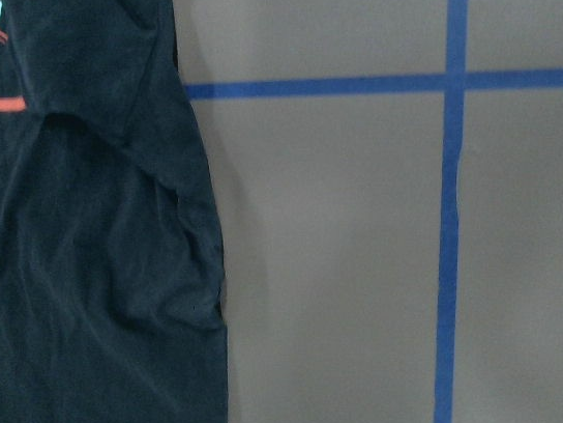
(1) Along the viewing direction, how far away is pixel (399, 420)? Roughly is fine. Answer in a sentence.
Solution: It's 27 centimetres away.
(2) How far into the scene is pixel (98, 251), counting from the camera? Roughly is fine. Tell me briefly.
Solution: Approximately 32 centimetres.
(3) Depth to pixel (125, 321), please. Roughly is fine. Answer in a sentence.
Solution: It's roughly 31 centimetres from the lens.
(4) closer one? pixel (444, 275) / pixel (92, 259)
Tell me briefly.
Solution: Should be pixel (444, 275).
